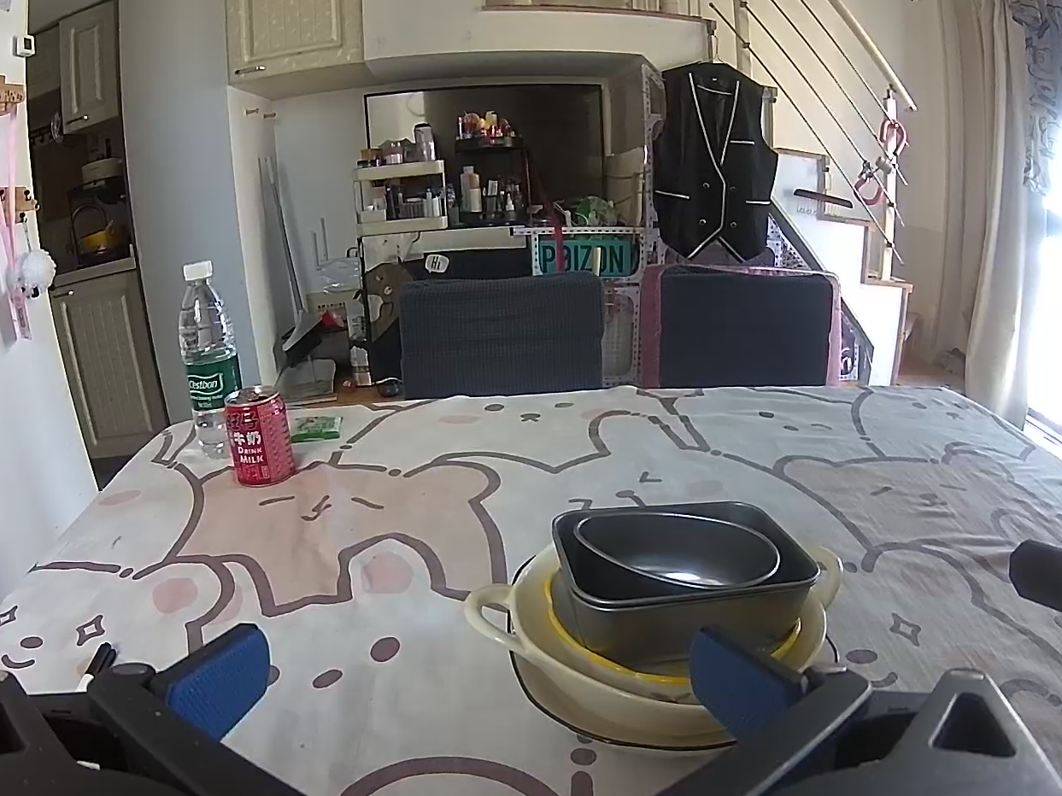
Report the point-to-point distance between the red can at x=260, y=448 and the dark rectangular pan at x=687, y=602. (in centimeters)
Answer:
47.5 cm.
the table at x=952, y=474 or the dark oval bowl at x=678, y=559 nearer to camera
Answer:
The dark oval bowl.
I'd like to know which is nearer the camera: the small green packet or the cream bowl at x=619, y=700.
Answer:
The cream bowl.
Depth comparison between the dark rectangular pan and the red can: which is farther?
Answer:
The red can.
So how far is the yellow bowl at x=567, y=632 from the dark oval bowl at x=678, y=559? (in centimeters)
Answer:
9.0 cm.
